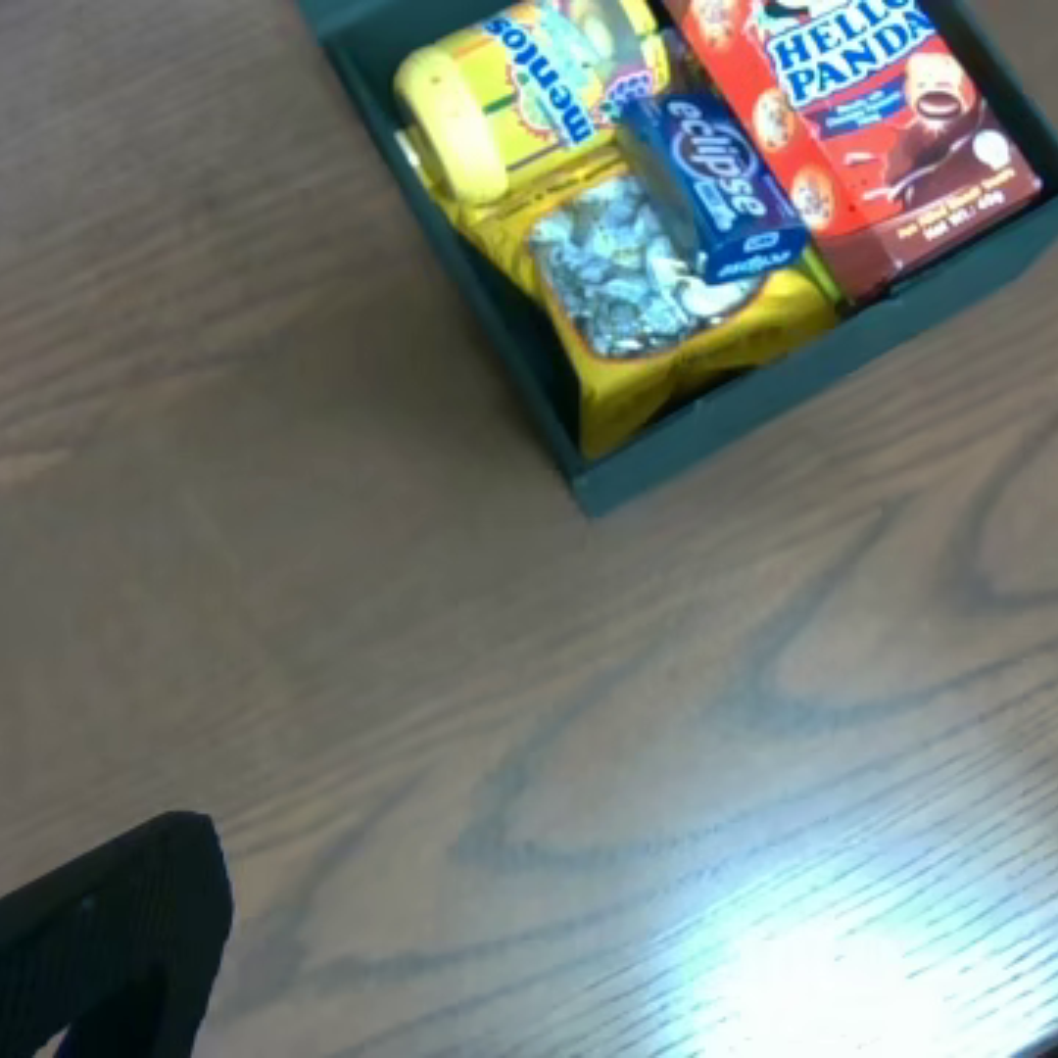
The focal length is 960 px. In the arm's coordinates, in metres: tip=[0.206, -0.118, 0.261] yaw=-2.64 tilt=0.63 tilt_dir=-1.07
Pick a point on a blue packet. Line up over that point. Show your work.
Blue packet: pixel (742, 236)
Where the gripper would land: (649, 747)
Offset right in the image ≈ 0.031 m
Offset up in the image ≈ 0.172 m
Image right, in the arm's axes = (cos(yaw), sin(yaw)) = (cos(-2.64), sin(-2.64)) = (-0.877, -0.481)
Image up, in the arm's axes = (-sin(yaw), cos(yaw)) = (0.481, -0.877)
Move = offset right × image right + offset up × image up = 0.031 × (-0.877, -0.481) + 0.172 × (0.481, -0.877) = (0.056, -0.166) m
New position = tip + move = (0.206, -0.118) + (0.056, -0.166) = (0.262, -0.284) m
Distance to move = √(0.056² + (-0.166)²) = 0.175 m
Lined up to begin with (within 0.02 m)? 0.175 ≥ 0.02, so no
